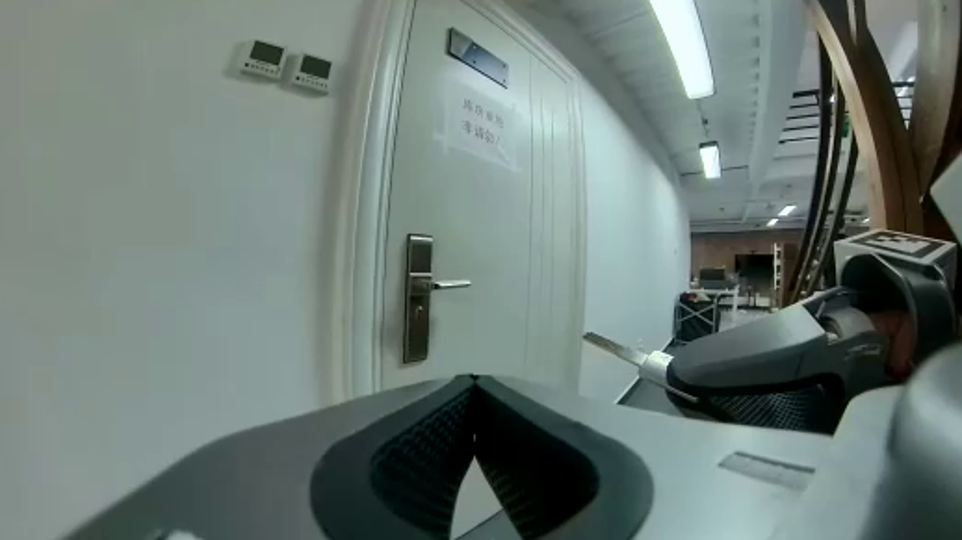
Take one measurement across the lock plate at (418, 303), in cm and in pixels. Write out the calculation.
Real span ≈ 33.1 cm
Edge pixels: (415, 363), (419, 235)
Apparent span = √((419 − 415)² + (363 − 235)²) = 128 px
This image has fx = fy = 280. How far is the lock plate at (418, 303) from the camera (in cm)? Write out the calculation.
Distance from the camera = focal length × real span ÷ apparent span = 280 × 33.1 ÷ 128 = 72.4 cm
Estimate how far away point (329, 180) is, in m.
0.551
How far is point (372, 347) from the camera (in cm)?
60.4
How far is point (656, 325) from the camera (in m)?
2.381
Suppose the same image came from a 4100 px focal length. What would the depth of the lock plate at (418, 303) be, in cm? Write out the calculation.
Distance from the camera = focal length × real span ÷ apparent span = 4100 × 33.1 ÷ 128 = 1060.2 cm
